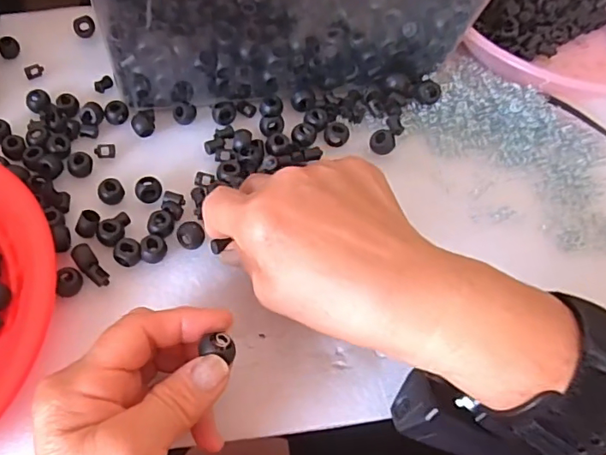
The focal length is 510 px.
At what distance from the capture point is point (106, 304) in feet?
0.956

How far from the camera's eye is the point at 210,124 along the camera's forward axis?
1.229 ft

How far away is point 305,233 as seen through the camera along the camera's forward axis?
0.767 feet

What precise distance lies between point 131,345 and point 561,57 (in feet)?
1.427

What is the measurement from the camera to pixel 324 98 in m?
0.406

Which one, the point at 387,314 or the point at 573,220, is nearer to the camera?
the point at 387,314

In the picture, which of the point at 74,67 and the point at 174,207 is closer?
the point at 174,207

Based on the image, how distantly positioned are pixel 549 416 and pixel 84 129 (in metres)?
0.316

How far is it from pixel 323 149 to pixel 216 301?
0.141 metres

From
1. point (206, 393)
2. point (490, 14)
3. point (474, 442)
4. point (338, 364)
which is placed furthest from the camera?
point (490, 14)

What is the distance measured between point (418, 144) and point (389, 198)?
5.79 inches

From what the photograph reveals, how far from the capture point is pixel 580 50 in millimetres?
493

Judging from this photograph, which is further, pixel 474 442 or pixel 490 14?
pixel 490 14

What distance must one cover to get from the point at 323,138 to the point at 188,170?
103 millimetres

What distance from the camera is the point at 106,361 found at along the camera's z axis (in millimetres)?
209

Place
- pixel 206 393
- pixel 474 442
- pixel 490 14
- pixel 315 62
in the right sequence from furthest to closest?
pixel 490 14 → pixel 315 62 → pixel 474 442 → pixel 206 393

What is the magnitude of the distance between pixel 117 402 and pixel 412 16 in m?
0.329

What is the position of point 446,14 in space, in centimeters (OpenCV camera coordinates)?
(9.4, -14.7, 38.9)

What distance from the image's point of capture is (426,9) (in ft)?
1.299

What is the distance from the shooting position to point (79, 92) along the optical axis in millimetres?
372

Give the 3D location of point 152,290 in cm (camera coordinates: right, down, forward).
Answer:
(-9.3, 3.8, 30.2)

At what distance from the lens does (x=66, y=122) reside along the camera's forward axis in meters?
0.344

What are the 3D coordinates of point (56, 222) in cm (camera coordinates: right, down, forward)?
(-15.6, -0.3, 30.0)
